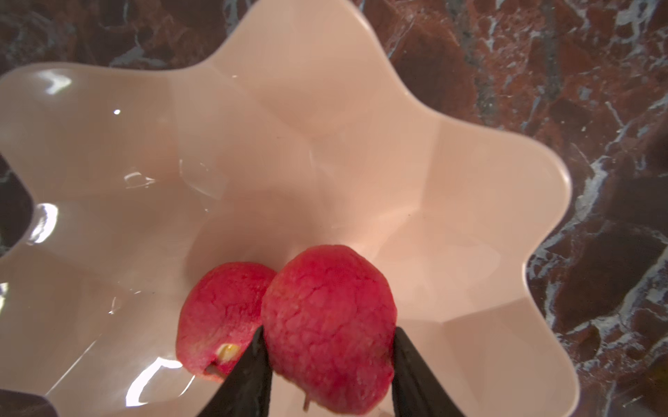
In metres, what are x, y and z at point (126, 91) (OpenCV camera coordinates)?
(-0.073, -0.038, 0.082)

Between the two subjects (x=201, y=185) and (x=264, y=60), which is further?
(x=201, y=185)

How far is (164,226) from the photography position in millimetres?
124

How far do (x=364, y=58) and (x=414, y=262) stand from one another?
10.4 centimetres

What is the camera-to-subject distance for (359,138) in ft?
0.35

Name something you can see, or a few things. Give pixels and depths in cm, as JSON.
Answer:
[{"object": "fruit bowl", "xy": [326, 145], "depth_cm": 11.7}]

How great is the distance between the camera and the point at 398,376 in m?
0.08

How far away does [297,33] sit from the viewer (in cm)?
7.5

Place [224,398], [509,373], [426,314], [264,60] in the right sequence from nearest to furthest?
[224,398]
[264,60]
[509,373]
[426,314]

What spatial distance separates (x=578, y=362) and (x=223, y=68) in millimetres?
298

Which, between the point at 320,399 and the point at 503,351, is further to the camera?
the point at 503,351

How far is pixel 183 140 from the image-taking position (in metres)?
0.10

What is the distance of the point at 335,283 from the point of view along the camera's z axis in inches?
3.20

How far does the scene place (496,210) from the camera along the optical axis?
99 millimetres

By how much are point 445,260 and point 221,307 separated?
0.376ft

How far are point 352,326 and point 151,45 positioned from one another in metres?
0.17

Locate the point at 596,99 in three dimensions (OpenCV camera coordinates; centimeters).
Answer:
(16.3, -6.2, 14.4)

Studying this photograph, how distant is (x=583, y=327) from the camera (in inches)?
6.95
